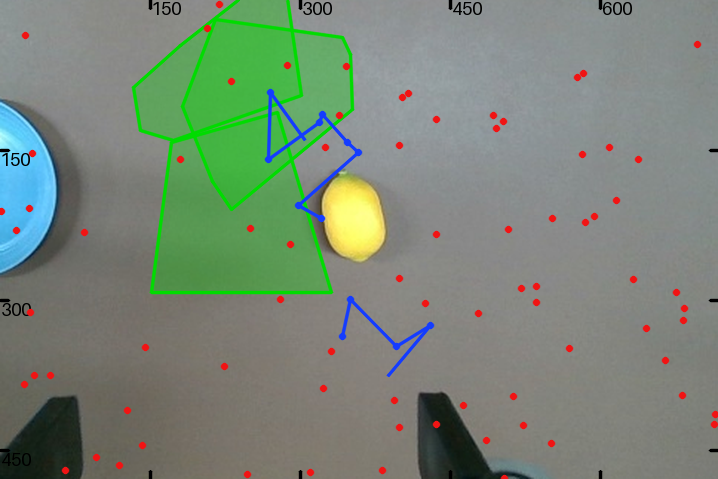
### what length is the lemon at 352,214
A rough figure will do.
4 in.

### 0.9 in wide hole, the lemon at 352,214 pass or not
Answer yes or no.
No.

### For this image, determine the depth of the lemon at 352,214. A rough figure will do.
21 in.

